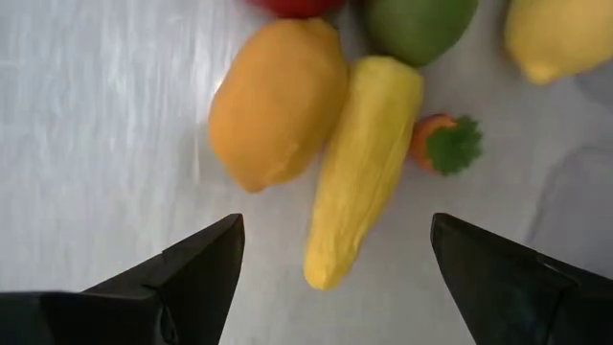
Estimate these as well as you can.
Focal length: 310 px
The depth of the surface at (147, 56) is 0.153 meters.
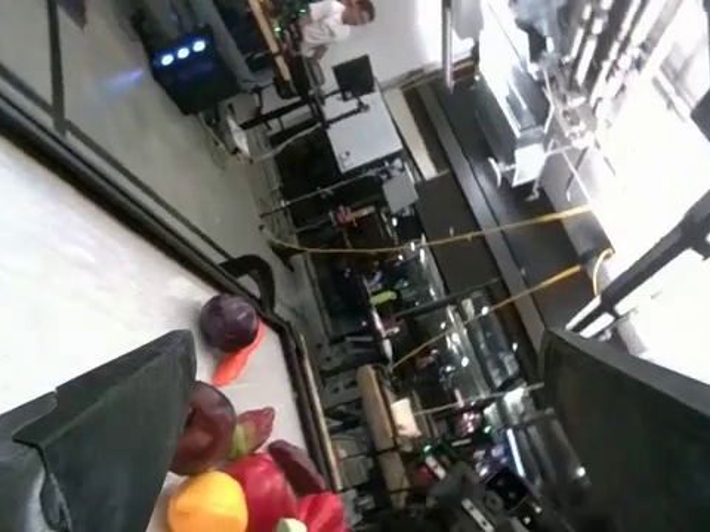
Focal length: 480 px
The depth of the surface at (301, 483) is 0.627 meters.
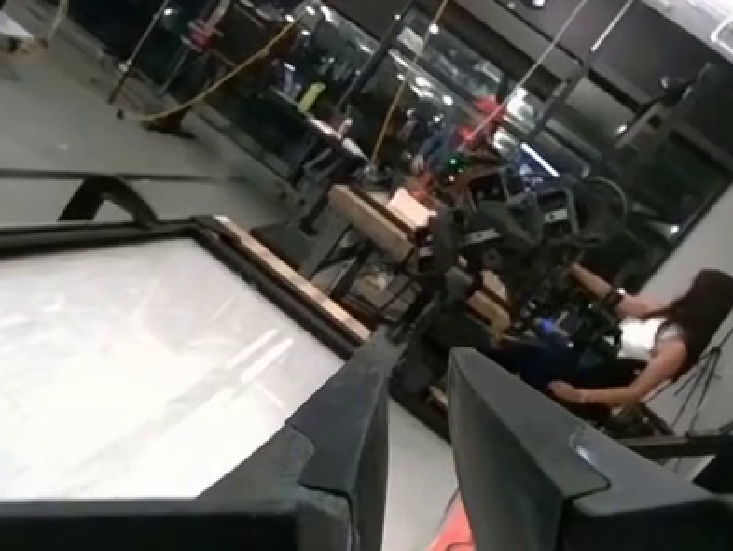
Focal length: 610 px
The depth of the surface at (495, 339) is 0.775 meters.
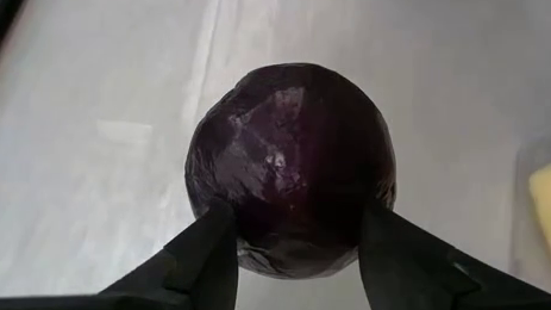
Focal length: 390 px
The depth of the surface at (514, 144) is 0.315 meters.
